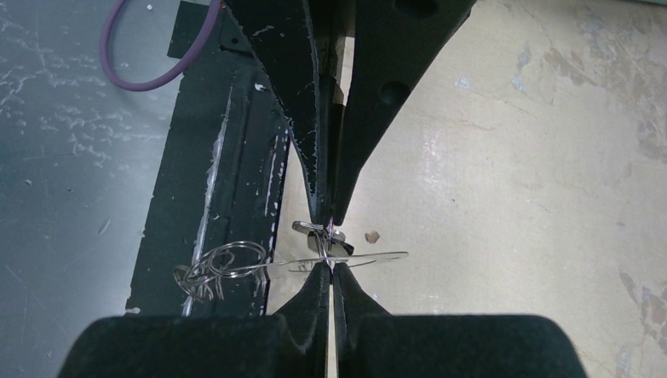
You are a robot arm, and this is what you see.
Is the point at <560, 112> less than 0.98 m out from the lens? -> yes
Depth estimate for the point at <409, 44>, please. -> The camera is 8.1 cm from the point at <409, 44>.
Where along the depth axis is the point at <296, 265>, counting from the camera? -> I'd say 33.6 cm.
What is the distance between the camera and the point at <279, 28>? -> Close to 8.5 cm.
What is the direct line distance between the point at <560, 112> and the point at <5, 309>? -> About 56.9 cm, straight-line.
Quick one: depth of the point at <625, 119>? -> About 43.9 cm from the camera.
